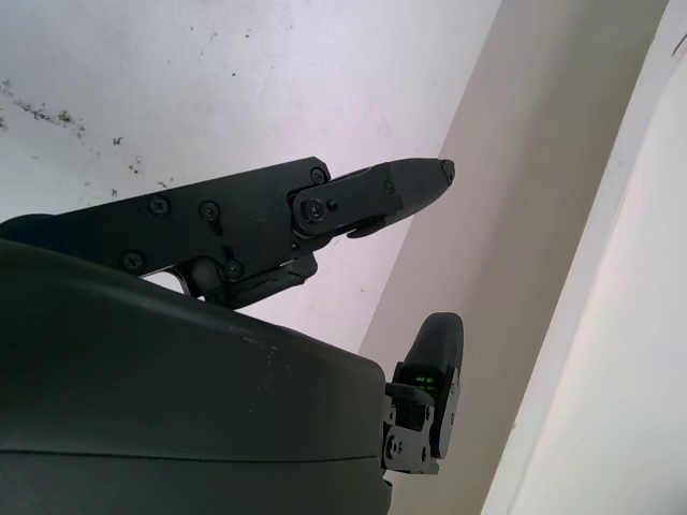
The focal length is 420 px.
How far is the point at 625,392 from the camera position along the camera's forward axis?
0.635 meters

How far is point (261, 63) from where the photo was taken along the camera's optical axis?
305 mm

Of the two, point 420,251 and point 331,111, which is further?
point 420,251

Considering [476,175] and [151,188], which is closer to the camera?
[151,188]

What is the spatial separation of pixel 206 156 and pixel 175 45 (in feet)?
0.231

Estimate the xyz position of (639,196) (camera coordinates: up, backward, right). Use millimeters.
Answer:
(94, -633, 434)

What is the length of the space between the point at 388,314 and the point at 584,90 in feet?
1.575

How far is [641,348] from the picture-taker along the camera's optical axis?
0.633 meters

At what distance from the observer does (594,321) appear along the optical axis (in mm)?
634

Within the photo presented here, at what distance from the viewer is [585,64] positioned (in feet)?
2.209

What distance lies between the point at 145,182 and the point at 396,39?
0.318 m

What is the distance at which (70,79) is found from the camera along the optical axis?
0.208 m

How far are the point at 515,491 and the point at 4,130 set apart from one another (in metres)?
0.658

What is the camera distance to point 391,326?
670mm

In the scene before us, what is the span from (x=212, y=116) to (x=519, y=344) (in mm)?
574

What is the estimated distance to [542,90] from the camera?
2.220 feet

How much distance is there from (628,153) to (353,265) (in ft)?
1.353

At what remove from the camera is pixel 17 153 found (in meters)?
0.200

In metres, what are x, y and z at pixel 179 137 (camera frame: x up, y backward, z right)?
(0.078, -0.270, -0.111)

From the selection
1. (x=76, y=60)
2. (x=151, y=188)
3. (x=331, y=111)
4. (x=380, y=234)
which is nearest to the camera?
(x=76, y=60)

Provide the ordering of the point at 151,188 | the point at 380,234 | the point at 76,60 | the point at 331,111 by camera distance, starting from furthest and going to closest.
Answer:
the point at 380,234 > the point at 331,111 > the point at 151,188 > the point at 76,60

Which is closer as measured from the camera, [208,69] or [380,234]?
[208,69]

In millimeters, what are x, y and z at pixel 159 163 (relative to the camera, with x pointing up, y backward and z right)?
(60, -263, -121)
